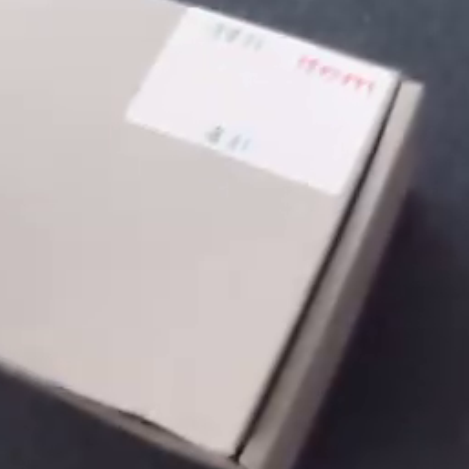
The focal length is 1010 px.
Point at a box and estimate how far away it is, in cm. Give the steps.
Pixel: (126, 192)
Edge pixels: (25, 379), (187, 7)
Apparent span = sqrt((187 - 25)**2 + (379 - 7)**2) = 406 px
Real span ~ 12.4 cm
Depth = focal length * real span / apparent span = 1010 * 12.4 / 406 = 30.8 cm
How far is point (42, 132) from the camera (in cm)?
30.2
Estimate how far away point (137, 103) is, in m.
0.296
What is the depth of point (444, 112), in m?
0.376
